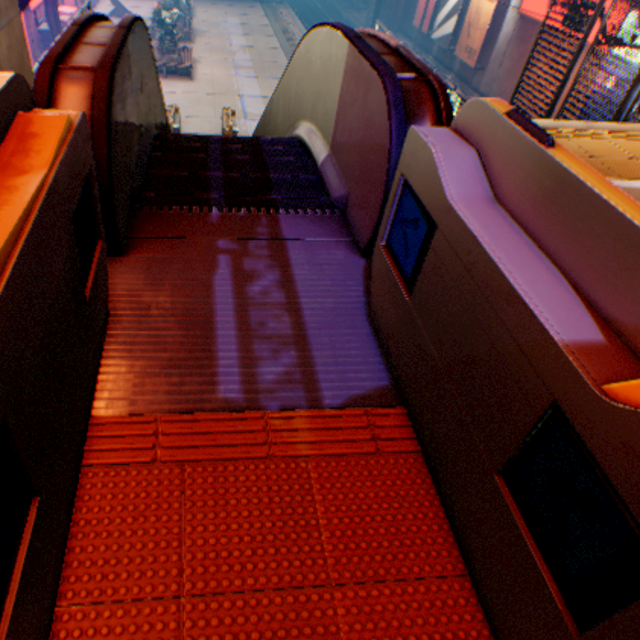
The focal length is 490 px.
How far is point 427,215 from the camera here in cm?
222

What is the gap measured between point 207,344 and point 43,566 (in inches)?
50.4

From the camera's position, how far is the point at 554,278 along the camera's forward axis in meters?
1.68

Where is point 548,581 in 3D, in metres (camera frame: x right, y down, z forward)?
(0.63, 0.74, 1.50)

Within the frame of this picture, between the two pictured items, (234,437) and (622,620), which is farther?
(234,437)

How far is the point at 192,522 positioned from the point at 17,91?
1.75 m

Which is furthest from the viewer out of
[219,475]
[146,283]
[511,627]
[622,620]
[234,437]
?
[146,283]

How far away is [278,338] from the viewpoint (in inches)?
103

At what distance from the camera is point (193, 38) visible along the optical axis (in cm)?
2960

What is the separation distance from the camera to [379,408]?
7.84 feet

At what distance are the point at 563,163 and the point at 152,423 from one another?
185cm

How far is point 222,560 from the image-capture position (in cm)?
174

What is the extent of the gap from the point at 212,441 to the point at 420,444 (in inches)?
36.2

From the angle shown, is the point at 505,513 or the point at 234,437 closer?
the point at 505,513

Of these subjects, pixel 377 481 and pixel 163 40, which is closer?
pixel 377 481

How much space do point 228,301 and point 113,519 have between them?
133 centimetres

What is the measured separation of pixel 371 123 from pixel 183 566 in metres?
2.65

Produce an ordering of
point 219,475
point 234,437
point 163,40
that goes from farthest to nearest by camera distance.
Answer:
1. point 163,40
2. point 234,437
3. point 219,475

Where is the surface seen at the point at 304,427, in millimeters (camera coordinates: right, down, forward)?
(-83, 484, 2214)

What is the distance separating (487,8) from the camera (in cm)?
2524

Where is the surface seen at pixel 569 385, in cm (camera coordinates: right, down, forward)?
(65, 17, 140)

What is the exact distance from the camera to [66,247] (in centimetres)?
162

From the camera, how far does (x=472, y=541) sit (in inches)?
73.5
